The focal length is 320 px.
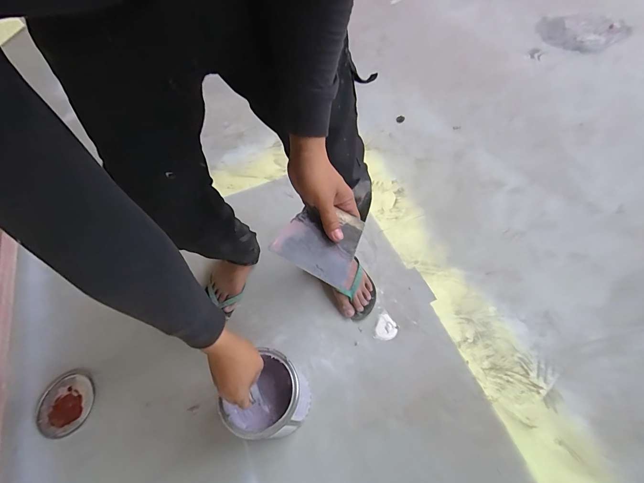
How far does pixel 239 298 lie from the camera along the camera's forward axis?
89.6cm

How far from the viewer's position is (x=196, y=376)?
2.727 ft

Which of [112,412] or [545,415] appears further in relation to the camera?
[112,412]

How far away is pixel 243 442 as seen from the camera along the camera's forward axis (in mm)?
749

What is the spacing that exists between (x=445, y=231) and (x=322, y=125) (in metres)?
0.681

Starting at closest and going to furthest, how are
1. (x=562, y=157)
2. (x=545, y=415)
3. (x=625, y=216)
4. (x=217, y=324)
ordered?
(x=217, y=324)
(x=545, y=415)
(x=625, y=216)
(x=562, y=157)

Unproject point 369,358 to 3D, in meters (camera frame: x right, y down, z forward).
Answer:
(0.122, 0.304, 0.836)

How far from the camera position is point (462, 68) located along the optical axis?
135.8cm

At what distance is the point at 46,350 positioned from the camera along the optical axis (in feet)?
3.019

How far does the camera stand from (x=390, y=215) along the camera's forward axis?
1.016 metres

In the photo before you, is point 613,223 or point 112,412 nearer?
point 112,412

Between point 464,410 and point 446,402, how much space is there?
3.8 centimetres

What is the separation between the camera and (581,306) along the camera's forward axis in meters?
0.792

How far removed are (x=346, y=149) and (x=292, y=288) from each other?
505 millimetres

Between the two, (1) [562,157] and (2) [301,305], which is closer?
(2) [301,305]

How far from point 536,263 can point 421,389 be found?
1.501 ft

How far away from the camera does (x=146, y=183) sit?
1.581 ft

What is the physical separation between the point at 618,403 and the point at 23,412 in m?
1.380

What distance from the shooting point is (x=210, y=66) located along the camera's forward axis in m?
0.480

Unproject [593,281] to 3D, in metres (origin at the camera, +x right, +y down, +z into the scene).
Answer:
(0.699, 0.104, 0.831)

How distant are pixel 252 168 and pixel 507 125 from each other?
92.9 cm

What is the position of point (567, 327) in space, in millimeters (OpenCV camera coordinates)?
(588, 207, 774)

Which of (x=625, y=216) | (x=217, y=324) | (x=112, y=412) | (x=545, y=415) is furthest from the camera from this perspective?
(x=625, y=216)
